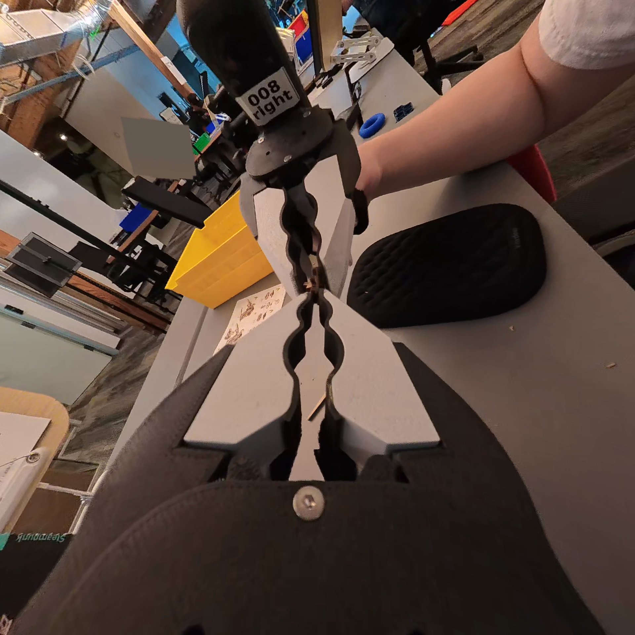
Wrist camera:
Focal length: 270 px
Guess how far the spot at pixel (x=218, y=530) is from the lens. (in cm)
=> Around 4.7 cm
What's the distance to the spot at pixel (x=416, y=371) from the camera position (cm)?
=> Around 8.4 cm
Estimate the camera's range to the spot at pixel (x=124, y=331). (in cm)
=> Around 404.9 cm
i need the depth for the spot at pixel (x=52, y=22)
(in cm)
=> Around 346.3 cm
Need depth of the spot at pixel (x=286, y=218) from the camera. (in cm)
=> Around 18.4 cm
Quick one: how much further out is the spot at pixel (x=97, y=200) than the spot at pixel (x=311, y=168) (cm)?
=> Around 457.8 cm
